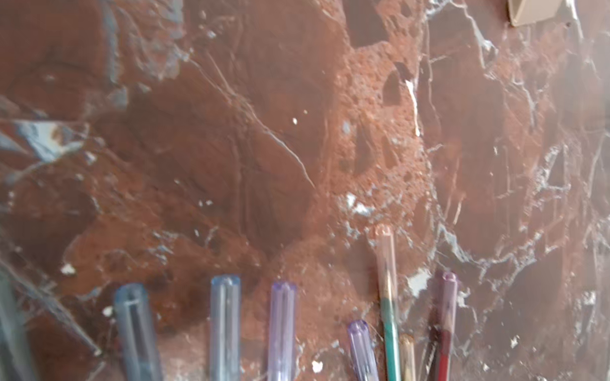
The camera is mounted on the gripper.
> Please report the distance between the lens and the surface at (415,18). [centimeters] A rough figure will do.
18 centimeters
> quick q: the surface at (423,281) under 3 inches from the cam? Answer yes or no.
no
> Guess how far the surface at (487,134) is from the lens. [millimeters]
226 millimeters
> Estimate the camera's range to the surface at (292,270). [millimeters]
137 millimeters
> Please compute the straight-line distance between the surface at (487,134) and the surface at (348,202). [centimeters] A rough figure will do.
13 centimeters
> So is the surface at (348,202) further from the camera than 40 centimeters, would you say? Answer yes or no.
no
